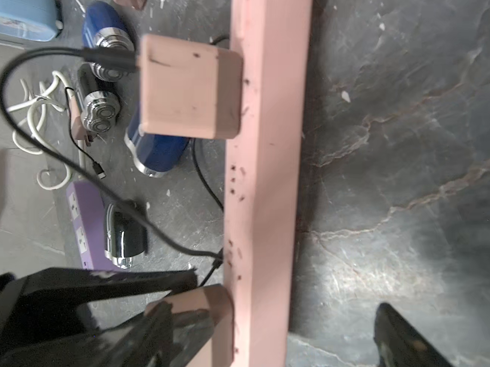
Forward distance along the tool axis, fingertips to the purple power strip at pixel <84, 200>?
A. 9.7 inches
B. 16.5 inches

A. 9.7 inches

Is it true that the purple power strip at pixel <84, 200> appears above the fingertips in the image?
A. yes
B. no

A. yes

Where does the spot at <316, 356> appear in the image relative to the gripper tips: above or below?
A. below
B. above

A. below

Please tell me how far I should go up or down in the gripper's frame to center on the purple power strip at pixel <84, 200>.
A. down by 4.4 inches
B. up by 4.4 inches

A. down by 4.4 inches

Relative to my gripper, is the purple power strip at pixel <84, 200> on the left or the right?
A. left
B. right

A. left

